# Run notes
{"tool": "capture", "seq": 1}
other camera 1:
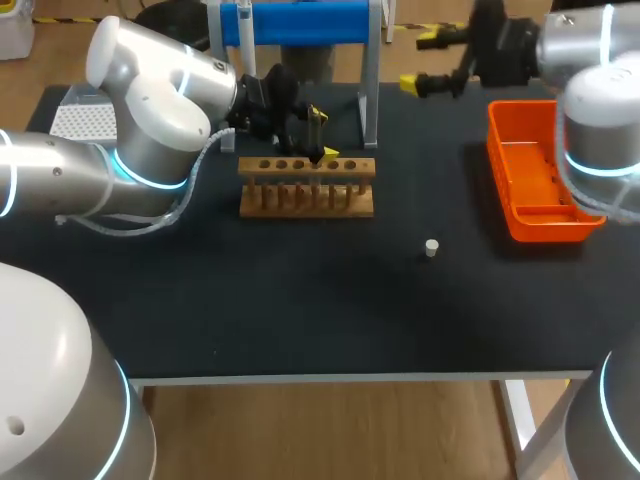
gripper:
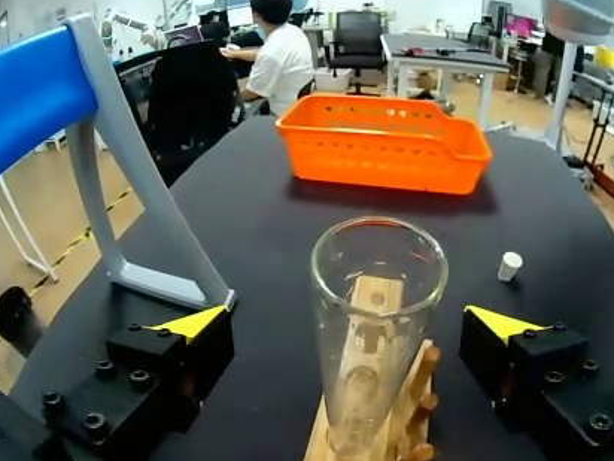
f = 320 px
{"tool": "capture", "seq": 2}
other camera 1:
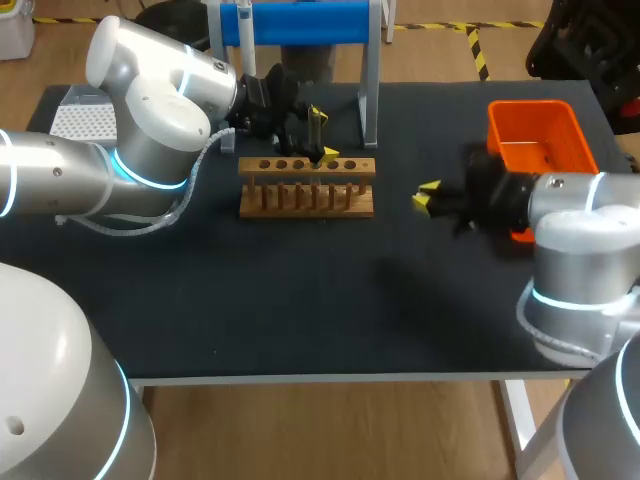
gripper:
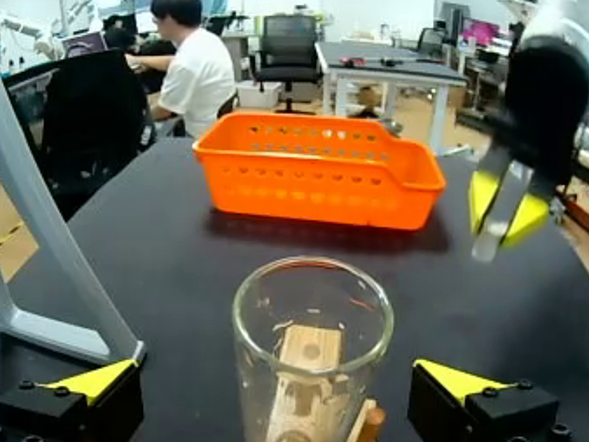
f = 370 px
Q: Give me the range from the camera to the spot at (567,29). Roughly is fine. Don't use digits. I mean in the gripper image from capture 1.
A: two hundred thirteen millimetres
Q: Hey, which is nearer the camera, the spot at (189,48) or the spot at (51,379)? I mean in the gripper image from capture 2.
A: the spot at (51,379)
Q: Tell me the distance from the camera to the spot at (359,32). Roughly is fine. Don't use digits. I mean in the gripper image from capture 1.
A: two thousand seven hundred forty-eight millimetres
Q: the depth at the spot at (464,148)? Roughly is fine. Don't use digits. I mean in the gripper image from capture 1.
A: four hundred sixty-four millimetres
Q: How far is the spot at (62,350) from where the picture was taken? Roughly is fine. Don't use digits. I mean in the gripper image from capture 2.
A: two hundred fifty-seven millimetres
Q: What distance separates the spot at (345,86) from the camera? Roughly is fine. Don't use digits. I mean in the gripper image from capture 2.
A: one thousand seven hundred thirty-three millimetres
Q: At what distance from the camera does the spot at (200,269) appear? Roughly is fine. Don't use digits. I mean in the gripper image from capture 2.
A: three hundred sixty-six millimetres
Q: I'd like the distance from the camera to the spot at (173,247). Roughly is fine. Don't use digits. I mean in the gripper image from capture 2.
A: three hundred ninety-seven millimetres
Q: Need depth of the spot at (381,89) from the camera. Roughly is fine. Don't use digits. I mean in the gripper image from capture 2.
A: three thousand seven hundred seventy-six millimetres
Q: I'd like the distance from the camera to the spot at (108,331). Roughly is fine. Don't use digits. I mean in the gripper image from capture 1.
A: two hundred seventy-one millimetres
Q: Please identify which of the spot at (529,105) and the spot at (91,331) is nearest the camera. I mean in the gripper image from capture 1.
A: the spot at (91,331)
